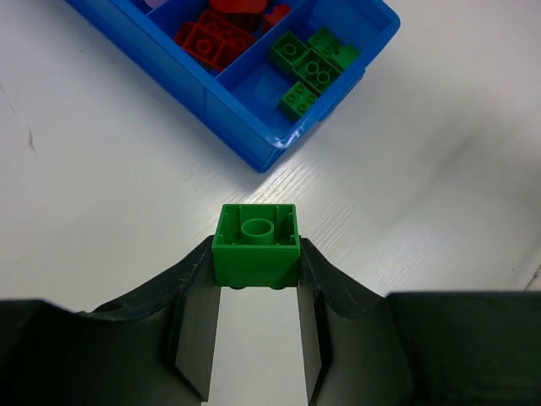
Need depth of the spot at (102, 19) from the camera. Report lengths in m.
about 0.311m
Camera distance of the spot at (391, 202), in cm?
about 37.4cm
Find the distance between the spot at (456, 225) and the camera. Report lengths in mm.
about 388mm
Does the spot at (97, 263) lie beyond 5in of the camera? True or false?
true
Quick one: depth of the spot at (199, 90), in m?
about 0.277m
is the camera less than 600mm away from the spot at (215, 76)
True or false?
true
